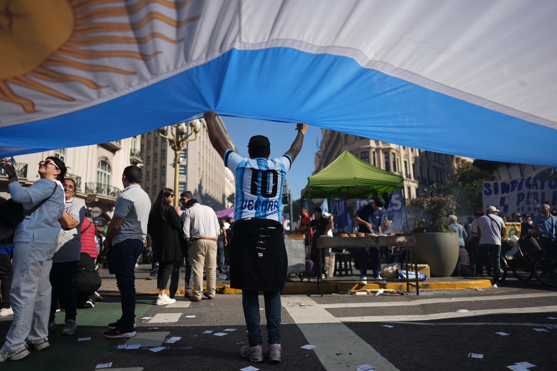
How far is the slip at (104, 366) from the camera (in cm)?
276.5
